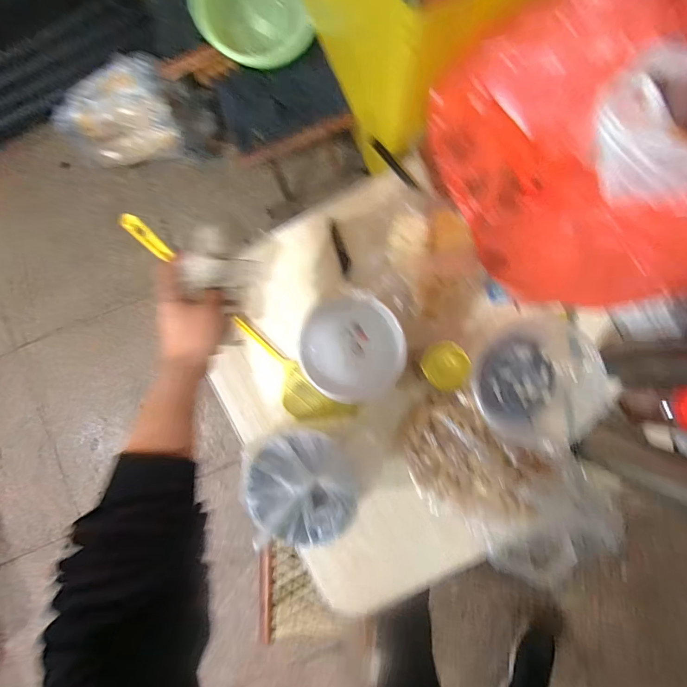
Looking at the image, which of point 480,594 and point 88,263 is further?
point 88,263

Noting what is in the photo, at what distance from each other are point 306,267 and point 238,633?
3.750 feet

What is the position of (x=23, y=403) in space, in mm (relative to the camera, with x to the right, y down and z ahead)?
(-1028, 193, 1162)

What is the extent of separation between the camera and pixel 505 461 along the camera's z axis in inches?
20.51

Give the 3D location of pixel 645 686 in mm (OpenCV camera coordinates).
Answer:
(832, 943, 996)

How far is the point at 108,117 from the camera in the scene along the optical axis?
95.2cm

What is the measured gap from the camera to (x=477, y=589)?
1033mm

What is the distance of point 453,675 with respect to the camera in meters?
0.984

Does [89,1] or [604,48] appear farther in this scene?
[89,1]

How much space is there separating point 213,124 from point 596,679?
1.911 metres

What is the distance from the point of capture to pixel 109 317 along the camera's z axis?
117.9cm

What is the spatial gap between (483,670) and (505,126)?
1285 millimetres

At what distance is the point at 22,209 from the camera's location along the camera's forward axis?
1159 mm

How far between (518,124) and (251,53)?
71.3 cm

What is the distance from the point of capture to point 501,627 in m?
1.004

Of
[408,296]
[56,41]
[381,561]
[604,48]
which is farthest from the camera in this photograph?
[56,41]

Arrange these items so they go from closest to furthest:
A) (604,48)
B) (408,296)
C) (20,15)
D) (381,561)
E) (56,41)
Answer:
(604,48) < (408,296) < (381,561) < (20,15) < (56,41)

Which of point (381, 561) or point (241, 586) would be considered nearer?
point (381, 561)

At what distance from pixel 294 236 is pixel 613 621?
134.5 cm

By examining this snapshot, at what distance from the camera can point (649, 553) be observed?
0.994 m

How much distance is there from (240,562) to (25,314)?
1056mm

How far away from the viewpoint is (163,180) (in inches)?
43.86

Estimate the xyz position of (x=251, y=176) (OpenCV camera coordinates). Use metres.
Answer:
(-0.287, -0.520, 1.129)
